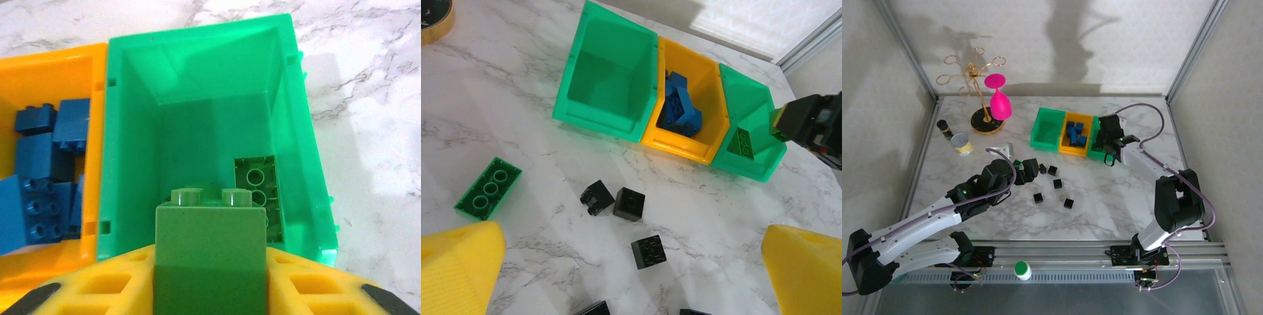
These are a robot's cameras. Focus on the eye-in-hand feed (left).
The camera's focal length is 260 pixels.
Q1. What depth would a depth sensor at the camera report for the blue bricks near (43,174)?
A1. 20.2 centimeters

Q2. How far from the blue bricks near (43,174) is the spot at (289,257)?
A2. 19.9 centimeters

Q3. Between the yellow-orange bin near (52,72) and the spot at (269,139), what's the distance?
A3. 17.3 centimeters

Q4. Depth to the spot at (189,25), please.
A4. 26.6 centimeters

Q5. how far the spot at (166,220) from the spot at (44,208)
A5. 14.7 centimeters

